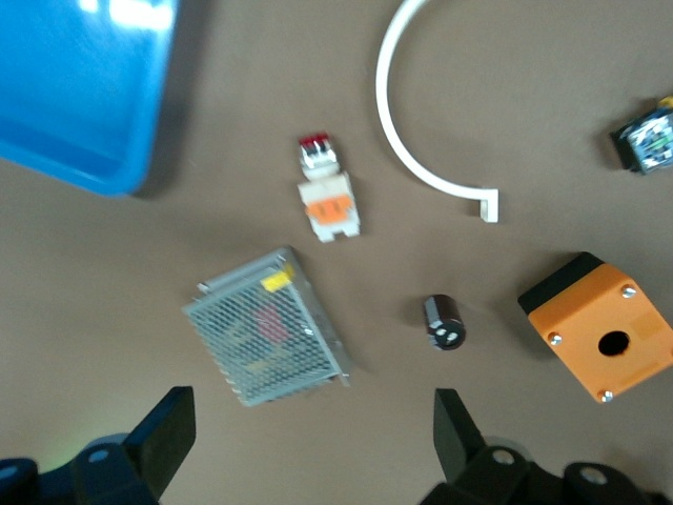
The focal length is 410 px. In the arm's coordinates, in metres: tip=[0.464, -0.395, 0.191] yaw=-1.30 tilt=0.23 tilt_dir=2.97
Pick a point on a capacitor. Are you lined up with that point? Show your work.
Capacitor: at (445, 326)
Going straight down, the gripper lands at: (350, 261)
Offset right in the image ~ 0.077 m
Offset up in the image ~ -0.037 m
Image right, in the arm's axes = (cos(yaw), sin(yaw)) = (cos(-1.30), sin(-1.30)) = (0.267, -0.964)
Image up, in the arm's axes = (-sin(yaw), cos(yaw)) = (0.964, 0.267)
Move = offset right * image right + offset up * image up = 0.077 * (0.267, -0.964) + (-0.037) * (0.964, 0.267) = (-0.015, -0.084) m
Goal = tip + move = (0.464, -0.395) + (-0.015, -0.084) = (0.449, -0.479) m
Length of the move = sqrt((-0.015)**2 + (-0.084)**2) = 0.085 m
Lined up (within 0.02 m)? 0.085 >= 0.02, so no
